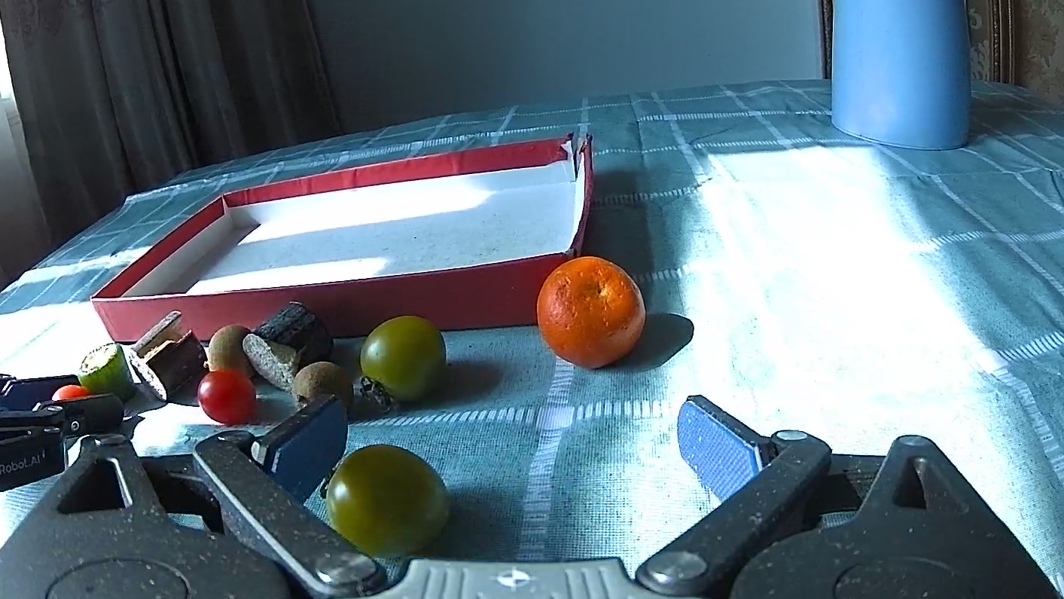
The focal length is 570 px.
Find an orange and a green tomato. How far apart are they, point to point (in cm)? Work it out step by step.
Orange: at (591, 313), depth ≈ 21.6 cm
Green tomato: at (403, 355), depth ≈ 22.0 cm
Offset in the image plane ≈ 7.6 cm
Depth offset = 22.0 - 21.6 = 0.4 cm
Total distance = √(offset in the image plane² + depth offset²) = √(7.6² + 0.4²) = 7.6 cm
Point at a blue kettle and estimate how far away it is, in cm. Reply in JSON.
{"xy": [900, 32], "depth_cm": 37.1}
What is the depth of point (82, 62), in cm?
81.6
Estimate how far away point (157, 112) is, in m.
0.952
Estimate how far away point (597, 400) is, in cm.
20.4
